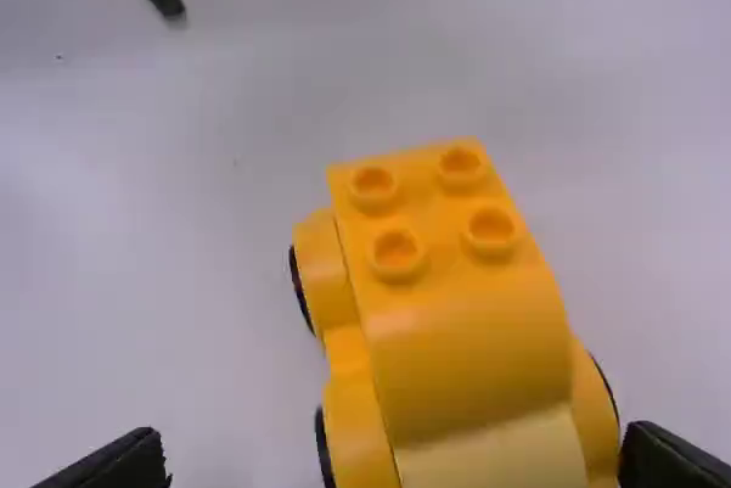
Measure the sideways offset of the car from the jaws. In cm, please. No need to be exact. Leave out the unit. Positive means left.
-1
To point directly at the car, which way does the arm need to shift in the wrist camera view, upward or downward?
up
